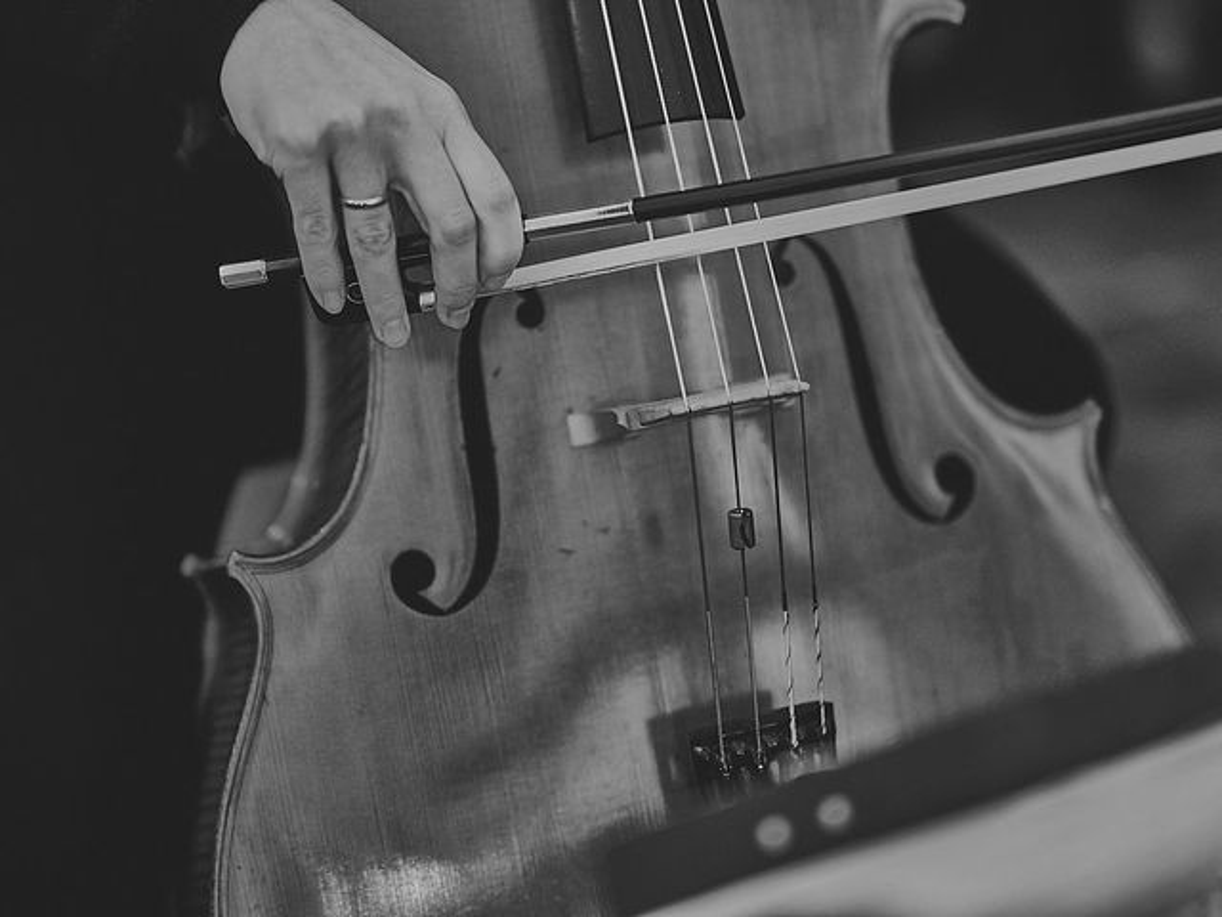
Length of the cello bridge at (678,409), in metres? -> around 0.095 m
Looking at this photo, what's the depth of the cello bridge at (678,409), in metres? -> Close to 0.701 m.
